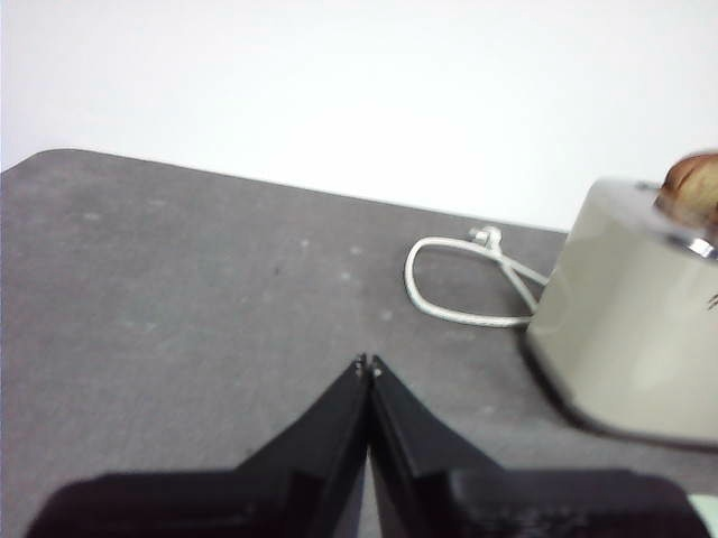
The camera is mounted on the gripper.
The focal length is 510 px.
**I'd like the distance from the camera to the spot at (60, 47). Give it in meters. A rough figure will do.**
0.67

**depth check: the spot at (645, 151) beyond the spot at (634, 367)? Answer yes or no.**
yes

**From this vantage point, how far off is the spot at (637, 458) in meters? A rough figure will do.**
0.42

